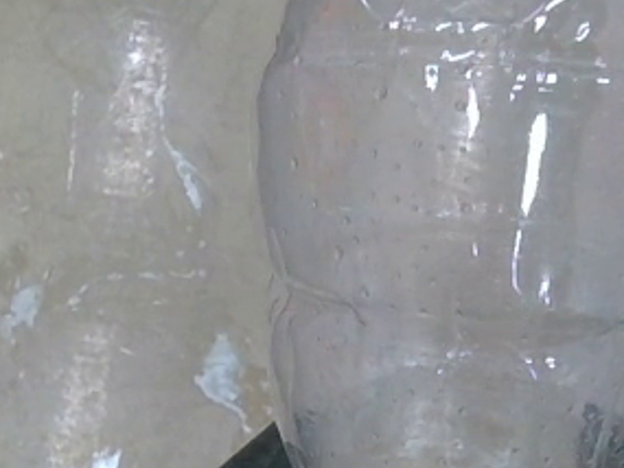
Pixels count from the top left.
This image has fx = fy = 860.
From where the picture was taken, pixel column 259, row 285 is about 30.8 centimetres away.
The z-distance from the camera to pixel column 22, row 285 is 30.8 centimetres.
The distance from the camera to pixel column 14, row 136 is 31.8 centimetres.
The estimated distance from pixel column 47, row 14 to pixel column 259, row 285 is 12.0 centimetres.
